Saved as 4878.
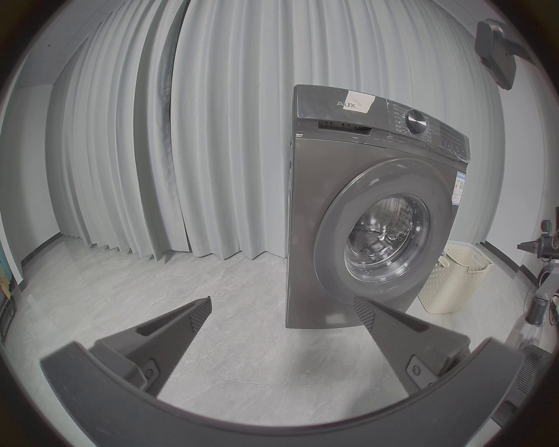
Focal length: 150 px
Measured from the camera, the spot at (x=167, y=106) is 25.5 in away.
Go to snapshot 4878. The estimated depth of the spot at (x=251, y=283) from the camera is 33.9 in.
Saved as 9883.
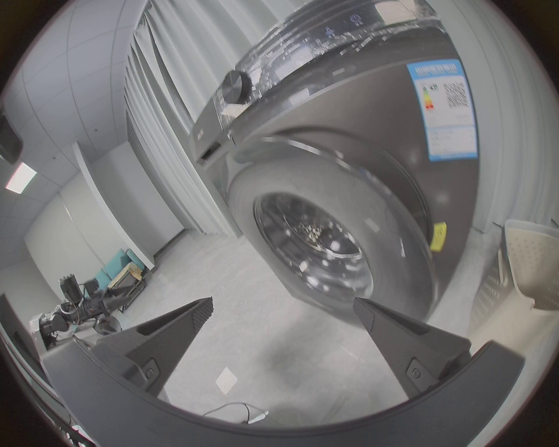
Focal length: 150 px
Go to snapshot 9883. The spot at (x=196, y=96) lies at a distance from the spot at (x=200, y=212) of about 51.4 in.
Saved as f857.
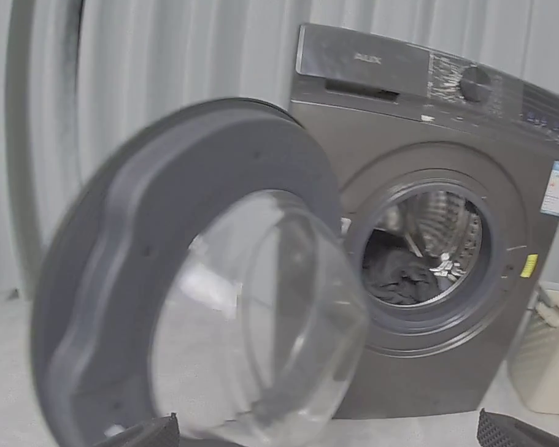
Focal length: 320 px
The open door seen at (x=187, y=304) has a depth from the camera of 9.3 in.
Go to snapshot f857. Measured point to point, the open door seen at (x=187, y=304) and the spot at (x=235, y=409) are 3.8 in apart.
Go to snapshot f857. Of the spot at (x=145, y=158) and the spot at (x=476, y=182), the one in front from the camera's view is the spot at (x=145, y=158).
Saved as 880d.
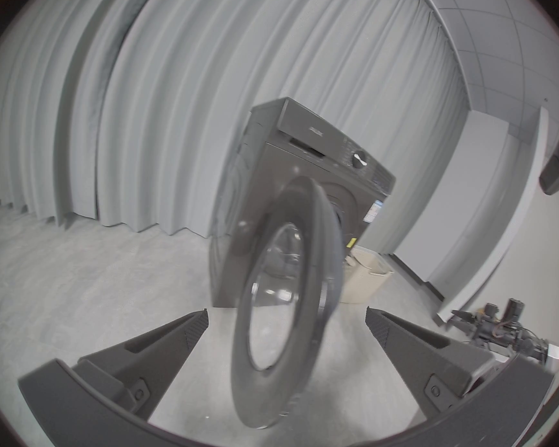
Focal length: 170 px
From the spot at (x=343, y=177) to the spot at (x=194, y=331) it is 22.1 in.
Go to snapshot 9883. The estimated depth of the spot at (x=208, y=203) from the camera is 57.0 in.
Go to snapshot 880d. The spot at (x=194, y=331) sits 3.2 in from the camera.
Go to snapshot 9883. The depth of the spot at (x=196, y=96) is 32.4 in.
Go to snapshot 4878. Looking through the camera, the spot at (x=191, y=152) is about 31.3 in away.
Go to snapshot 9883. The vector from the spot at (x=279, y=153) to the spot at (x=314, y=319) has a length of 27.1 in.
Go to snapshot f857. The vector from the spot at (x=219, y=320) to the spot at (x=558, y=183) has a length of 27.0 in.
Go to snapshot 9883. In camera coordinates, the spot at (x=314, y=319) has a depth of 24.1 in.
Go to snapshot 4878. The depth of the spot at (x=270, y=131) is 29.9 in.
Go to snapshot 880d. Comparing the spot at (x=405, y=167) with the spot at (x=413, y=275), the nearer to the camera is the spot at (x=405, y=167).
